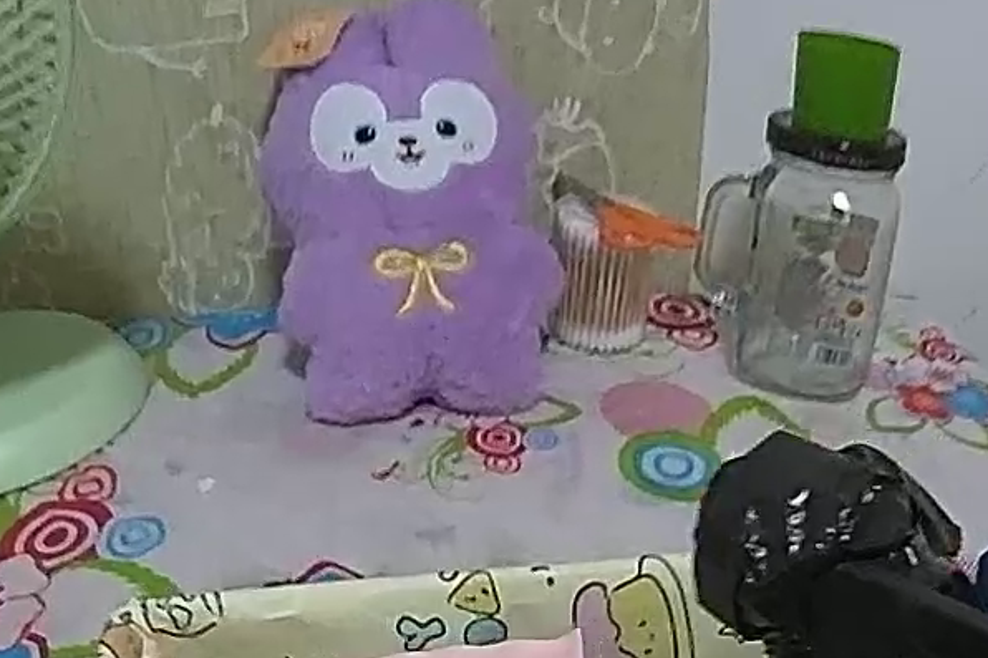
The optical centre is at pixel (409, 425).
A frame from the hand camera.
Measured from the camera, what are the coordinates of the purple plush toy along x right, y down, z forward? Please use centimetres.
(-1.6, -14.6, 46.7)

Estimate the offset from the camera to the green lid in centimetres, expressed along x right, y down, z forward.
(19.7, -18.8, 42.7)

